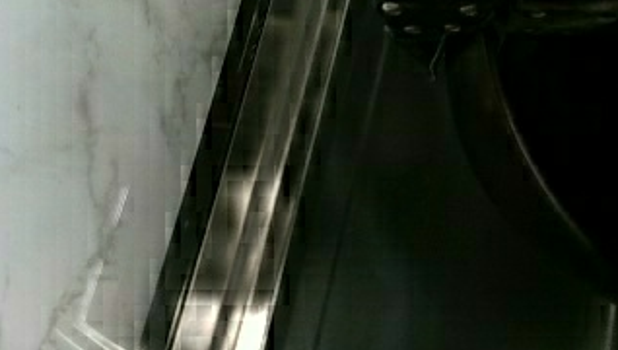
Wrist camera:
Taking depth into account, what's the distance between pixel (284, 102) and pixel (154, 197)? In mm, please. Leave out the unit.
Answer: 65
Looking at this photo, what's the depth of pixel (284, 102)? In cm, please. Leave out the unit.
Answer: 22.4
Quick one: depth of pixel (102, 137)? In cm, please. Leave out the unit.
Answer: 23.4
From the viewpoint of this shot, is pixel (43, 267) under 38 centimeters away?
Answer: Yes
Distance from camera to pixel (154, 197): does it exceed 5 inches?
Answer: Yes
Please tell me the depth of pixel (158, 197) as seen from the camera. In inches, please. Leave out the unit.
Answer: 9.5
